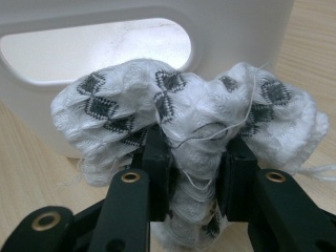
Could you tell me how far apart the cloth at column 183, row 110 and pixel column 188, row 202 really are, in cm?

3.4 cm

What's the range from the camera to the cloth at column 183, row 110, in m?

0.074 m

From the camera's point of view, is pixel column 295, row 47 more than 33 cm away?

no

